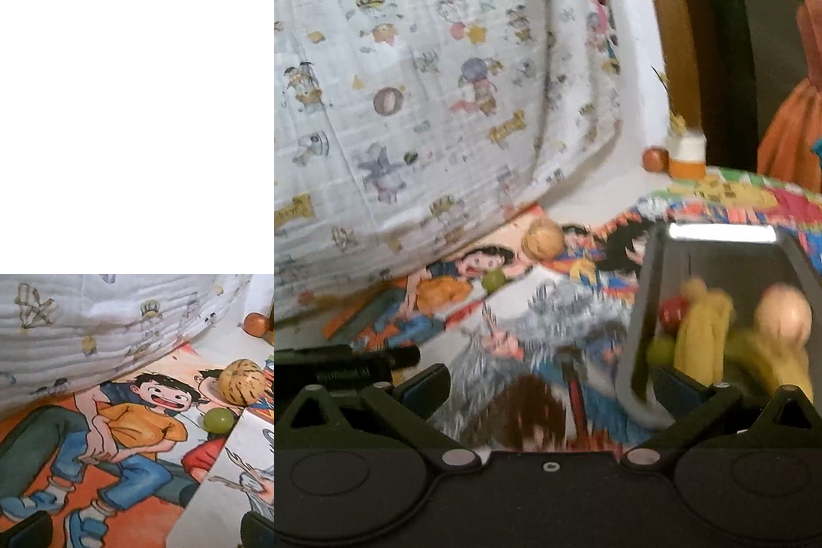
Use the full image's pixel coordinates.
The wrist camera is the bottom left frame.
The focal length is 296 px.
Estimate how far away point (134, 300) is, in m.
0.235
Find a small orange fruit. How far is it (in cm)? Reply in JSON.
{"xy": [256, 324], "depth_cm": 62.4}
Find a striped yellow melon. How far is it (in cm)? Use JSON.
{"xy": [242, 383], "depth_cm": 29.6}
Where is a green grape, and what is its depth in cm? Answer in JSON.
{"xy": [218, 420], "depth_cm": 26.0}
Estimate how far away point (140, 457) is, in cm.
22.0
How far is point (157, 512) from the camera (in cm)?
17.8
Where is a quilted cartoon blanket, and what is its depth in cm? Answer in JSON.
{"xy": [5, 298], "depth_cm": 14.1}
